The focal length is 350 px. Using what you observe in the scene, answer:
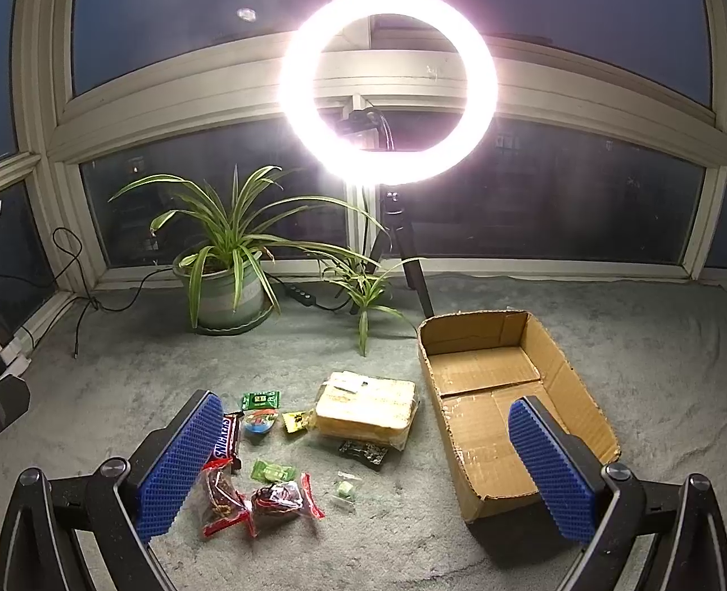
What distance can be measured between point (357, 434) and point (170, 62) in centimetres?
64.6

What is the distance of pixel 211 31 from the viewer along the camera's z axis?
432 millimetres

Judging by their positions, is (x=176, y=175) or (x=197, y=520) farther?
(x=176, y=175)

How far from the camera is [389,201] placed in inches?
18.56

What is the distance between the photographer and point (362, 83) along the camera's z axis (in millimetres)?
455

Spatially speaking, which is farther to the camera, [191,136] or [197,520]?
[191,136]

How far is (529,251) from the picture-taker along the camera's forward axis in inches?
26.11

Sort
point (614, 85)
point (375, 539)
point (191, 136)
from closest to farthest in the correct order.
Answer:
point (375, 539) → point (614, 85) → point (191, 136)

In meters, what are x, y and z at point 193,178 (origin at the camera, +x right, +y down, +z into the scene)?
(-0.336, -0.232, 0.600)

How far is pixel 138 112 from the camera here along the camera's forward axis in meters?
0.473

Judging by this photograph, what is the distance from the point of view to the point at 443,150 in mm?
398

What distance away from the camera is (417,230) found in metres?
0.655

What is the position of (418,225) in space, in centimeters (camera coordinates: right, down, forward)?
(10.4, -13.5, 65.0)

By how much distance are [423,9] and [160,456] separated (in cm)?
42.9

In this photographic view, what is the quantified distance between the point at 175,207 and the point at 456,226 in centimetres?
57.8

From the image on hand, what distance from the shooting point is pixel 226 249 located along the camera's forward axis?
491 mm

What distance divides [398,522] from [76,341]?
0.623 metres

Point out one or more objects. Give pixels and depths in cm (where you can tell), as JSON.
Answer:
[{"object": "ring light", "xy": [389, 85]}, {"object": "pale wrapped block", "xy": [366, 411], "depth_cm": 35.5}, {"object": "cardboard box", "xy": [490, 385], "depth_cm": 41.3}]
